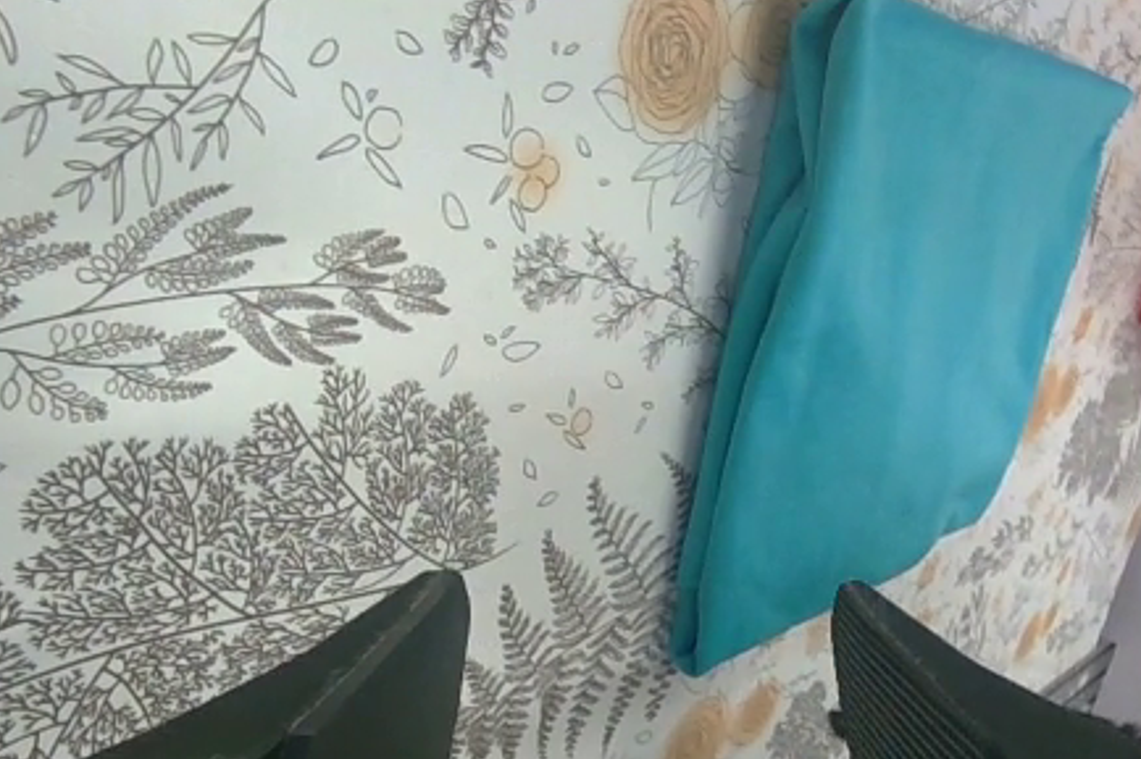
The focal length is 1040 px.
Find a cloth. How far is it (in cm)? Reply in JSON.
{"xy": [937, 148], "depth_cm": 30.7}
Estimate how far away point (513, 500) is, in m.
0.26
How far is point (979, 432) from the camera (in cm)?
40.3
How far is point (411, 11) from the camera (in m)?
0.19
